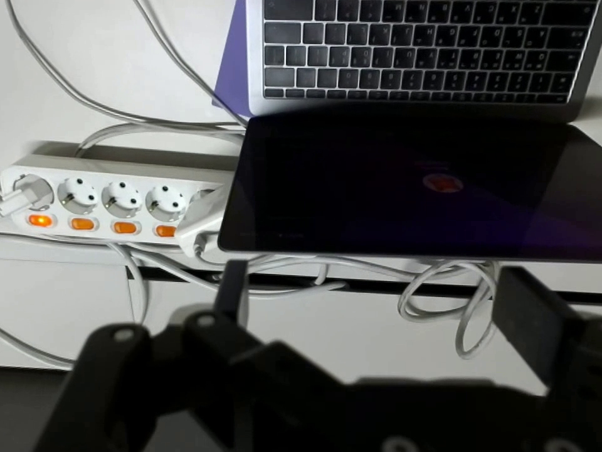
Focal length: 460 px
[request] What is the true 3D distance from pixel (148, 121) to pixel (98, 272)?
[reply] 20.1 centimeters
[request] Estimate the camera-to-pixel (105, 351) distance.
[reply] 10.0 centimeters
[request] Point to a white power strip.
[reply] (118, 194)
